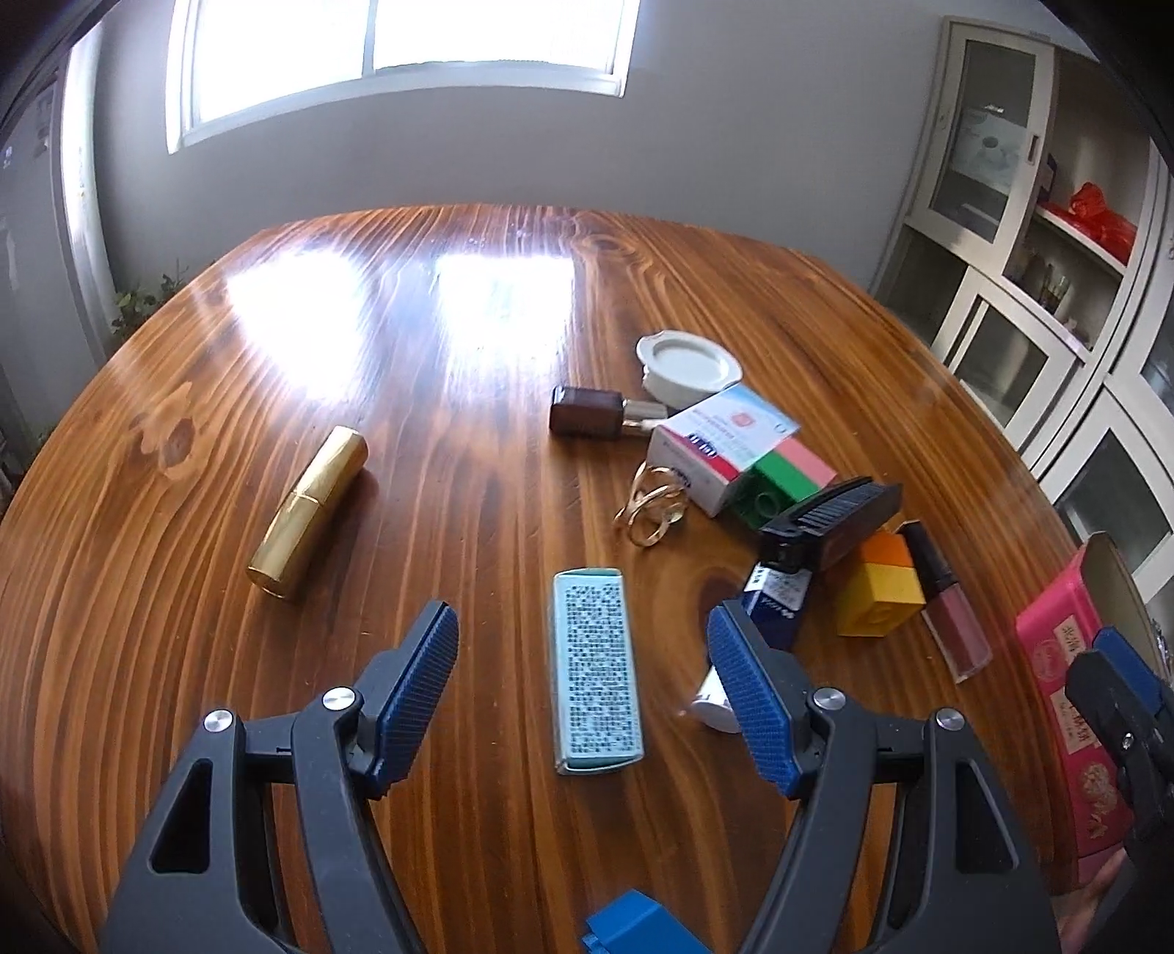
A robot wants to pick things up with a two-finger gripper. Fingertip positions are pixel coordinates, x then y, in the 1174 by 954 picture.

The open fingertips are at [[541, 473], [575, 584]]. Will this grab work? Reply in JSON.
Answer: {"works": false, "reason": "misses"}

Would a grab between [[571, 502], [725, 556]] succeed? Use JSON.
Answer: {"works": false, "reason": "blocked"}

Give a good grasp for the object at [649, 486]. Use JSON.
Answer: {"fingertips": [[600, 504], [701, 534]]}

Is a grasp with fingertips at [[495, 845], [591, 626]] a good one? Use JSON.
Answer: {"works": false, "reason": "finger_hits_object"}

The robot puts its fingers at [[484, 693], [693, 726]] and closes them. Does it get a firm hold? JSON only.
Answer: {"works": true}

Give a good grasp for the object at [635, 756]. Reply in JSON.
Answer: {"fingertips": [[519, 680], [651, 676]]}

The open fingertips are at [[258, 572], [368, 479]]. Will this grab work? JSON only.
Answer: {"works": false, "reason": "too_narrow"}

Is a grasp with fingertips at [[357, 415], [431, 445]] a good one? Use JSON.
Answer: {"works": false, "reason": "misses"}

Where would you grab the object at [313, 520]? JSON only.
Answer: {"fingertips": [[249, 542], [384, 505]]}

